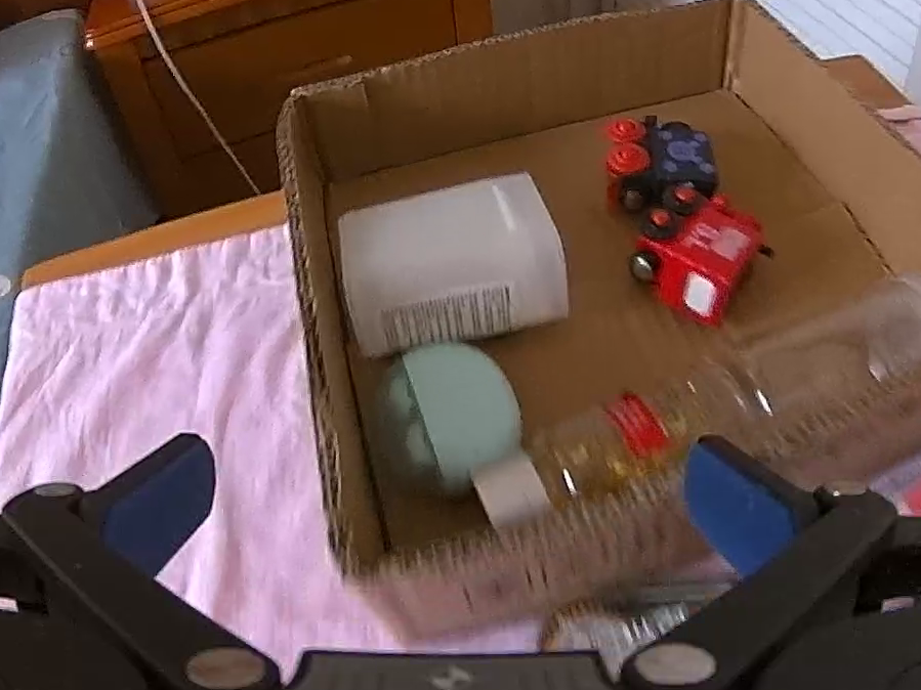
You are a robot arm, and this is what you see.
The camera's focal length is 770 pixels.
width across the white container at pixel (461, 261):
8.2 centimeters.
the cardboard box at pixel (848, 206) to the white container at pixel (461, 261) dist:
19.3 centimeters.
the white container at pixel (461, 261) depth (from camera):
28.3 centimeters.
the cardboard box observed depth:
32.9 centimeters.
